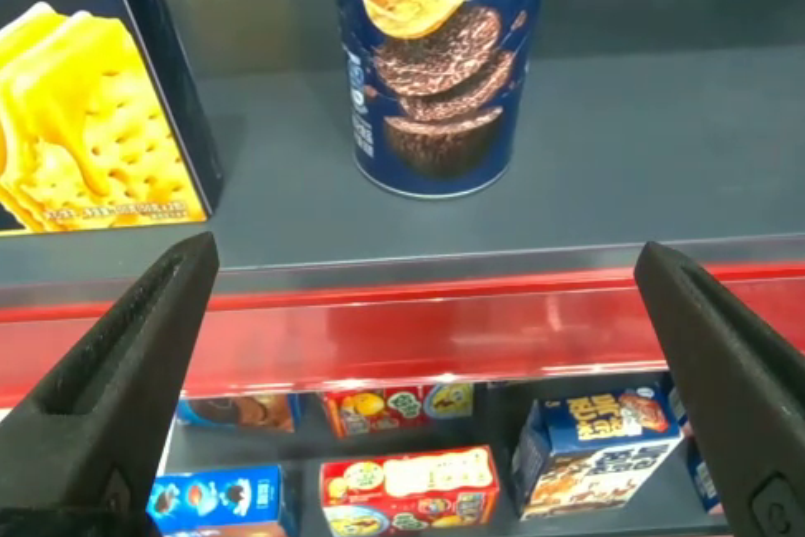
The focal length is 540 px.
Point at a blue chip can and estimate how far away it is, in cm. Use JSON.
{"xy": [433, 83], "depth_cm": 17.0}
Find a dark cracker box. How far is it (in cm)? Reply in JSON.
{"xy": [20, 108], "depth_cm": 16.7}
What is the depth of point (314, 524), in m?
0.497
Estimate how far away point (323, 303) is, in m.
0.191
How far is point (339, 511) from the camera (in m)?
0.450
